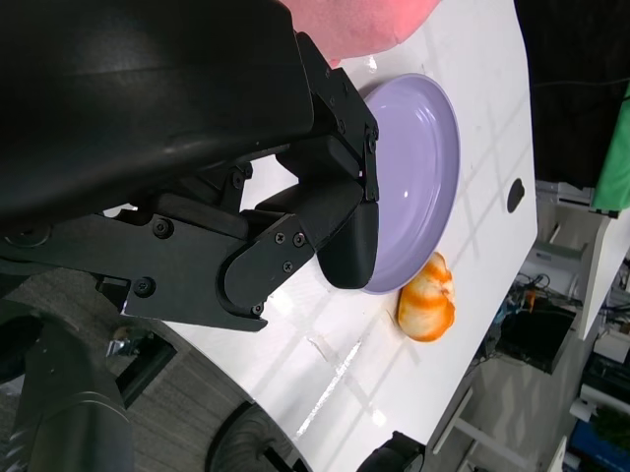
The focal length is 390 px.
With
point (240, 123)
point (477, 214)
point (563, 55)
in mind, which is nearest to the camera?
point (240, 123)

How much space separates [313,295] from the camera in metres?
0.349

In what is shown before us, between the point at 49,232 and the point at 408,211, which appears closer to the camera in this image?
the point at 49,232

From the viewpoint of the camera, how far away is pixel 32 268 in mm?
69

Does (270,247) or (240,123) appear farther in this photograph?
(270,247)

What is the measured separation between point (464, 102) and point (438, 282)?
21.3 cm

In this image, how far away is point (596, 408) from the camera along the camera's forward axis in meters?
5.081

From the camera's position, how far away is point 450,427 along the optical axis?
2.847 metres

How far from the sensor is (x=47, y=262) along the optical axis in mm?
68

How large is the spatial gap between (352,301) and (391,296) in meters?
0.071

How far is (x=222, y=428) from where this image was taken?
1.291 metres

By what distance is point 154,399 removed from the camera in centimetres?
107.0

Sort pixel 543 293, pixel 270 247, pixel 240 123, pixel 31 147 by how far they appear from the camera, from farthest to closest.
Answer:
pixel 543 293 > pixel 270 247 > pixel 240 123 > pixel 31 147

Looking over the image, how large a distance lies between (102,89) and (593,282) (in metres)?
1.419

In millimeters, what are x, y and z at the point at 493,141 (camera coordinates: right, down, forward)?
(240, -132, 539)

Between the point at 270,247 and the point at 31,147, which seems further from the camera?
the point at 270,247

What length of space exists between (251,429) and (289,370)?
3.862ft

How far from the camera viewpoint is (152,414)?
1078 millimetres

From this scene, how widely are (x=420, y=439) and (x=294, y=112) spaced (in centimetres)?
67.4

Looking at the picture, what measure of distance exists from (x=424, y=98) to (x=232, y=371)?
0.968 ft

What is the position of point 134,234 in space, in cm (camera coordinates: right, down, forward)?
(-3.7, 0.0, 7.8)

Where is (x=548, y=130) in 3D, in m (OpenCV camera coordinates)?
(0.528, -0.245, 0.895)

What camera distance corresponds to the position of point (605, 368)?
508.9 cm
